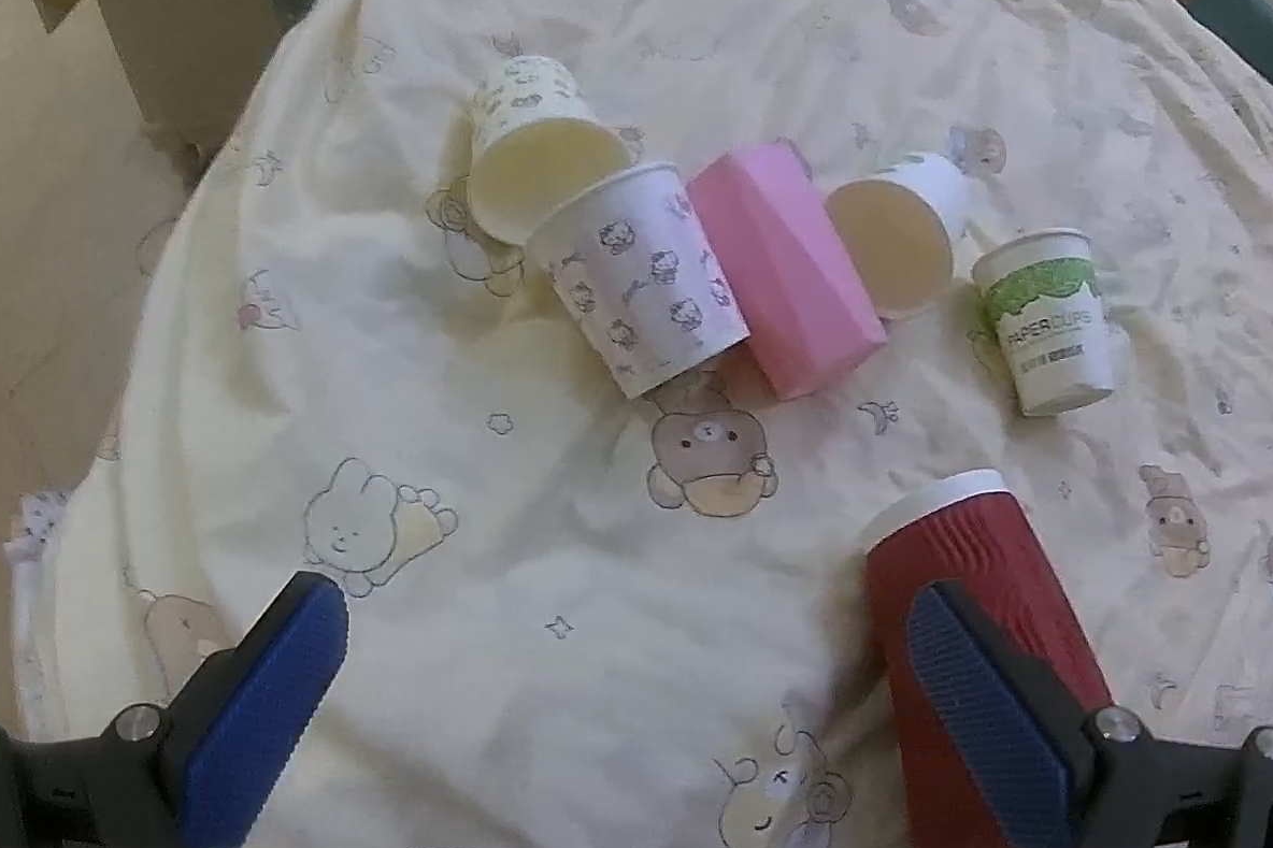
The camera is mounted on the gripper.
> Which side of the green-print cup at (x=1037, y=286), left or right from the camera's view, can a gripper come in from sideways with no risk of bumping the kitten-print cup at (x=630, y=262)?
right
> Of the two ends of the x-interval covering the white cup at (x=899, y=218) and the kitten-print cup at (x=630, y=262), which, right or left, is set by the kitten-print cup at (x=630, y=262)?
left
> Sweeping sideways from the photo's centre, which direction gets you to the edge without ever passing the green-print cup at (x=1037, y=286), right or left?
left
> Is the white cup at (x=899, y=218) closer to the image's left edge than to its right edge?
no
